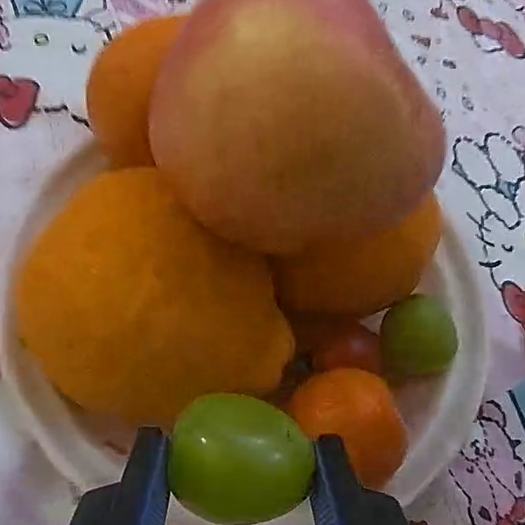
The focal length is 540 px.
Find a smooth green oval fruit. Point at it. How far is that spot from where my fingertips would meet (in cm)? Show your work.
Where the fingertips would meet: pixel (236, 450), depth ≈ 13.1 cm
Smooth green oval fruit: pixel (241, 461), depth ≈ 10.7 cm
Forward = object depth - fingertip depth = 10.7 - 13.1 = -2.4 cm
Right of the fingertips ≈ 0.1 cm
Down from the fingertips ≈ -0.4 cm
Distance = √(forward² + right² + down²) = √((-2.4)² + 0.1² + (-0.4)²) = 2.4 cm
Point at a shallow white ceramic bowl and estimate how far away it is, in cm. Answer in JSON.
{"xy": [86, 446], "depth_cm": 17.3}
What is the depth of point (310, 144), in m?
0.108
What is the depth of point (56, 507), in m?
0.176
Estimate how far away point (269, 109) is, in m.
0.106
